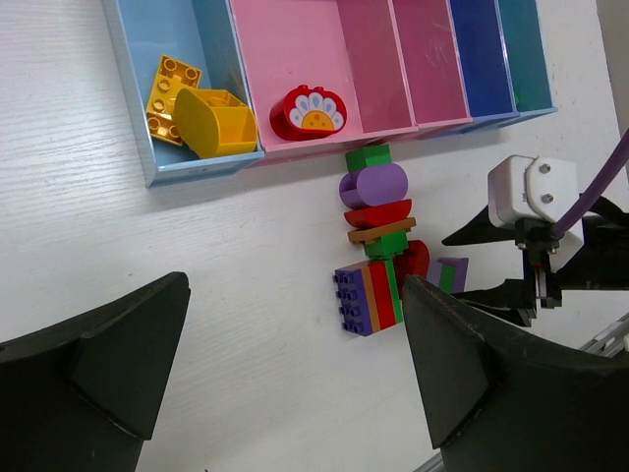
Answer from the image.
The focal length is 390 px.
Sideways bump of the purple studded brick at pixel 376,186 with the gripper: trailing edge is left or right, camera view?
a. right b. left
b.
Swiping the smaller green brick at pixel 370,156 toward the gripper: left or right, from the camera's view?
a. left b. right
a.
